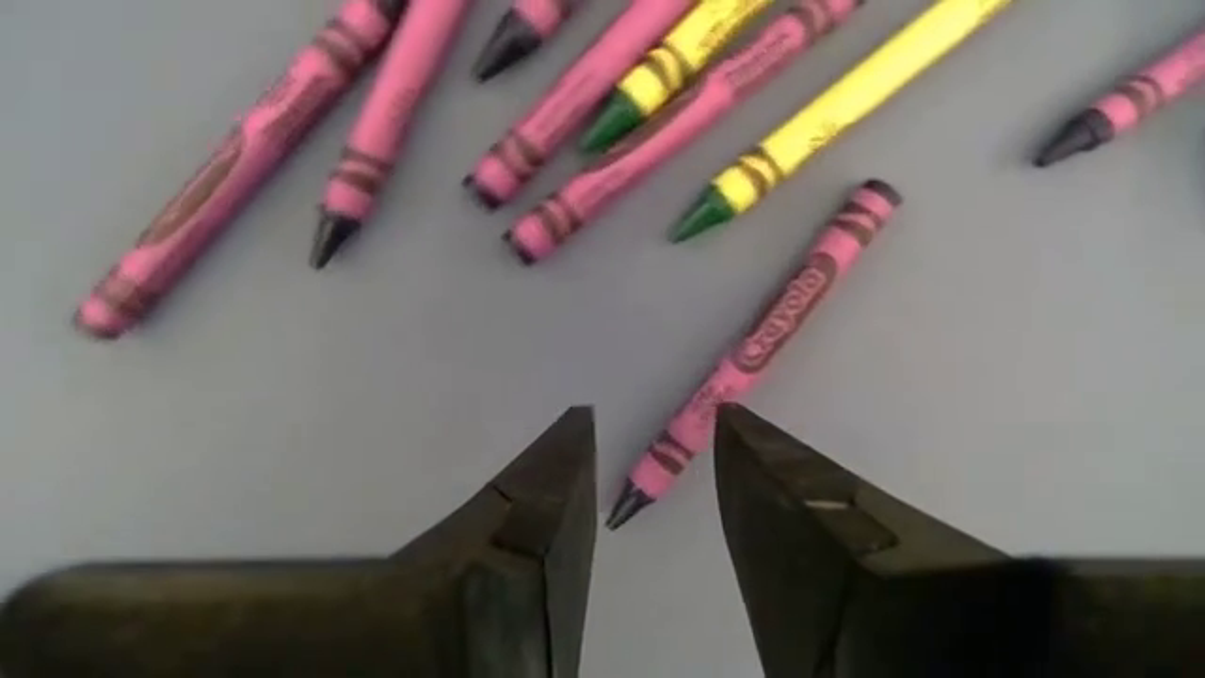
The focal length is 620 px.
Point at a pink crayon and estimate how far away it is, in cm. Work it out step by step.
Pixel: (863, 215)
Endpoints: (612, 528), (888, 184)
Size in pixels = √((888 − 612)² + (528 − 184)²) = 441 px
Actual size ≈ 9.2 cm
Depth = focal length × actual size ÷ size in pixels = 620 × 9.2 ÷ 441 = 12.9 cm
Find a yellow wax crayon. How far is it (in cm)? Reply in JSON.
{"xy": [708, 27], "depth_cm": 11.1}
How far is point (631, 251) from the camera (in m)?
0.12
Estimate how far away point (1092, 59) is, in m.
0.12
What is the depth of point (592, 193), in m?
0.12
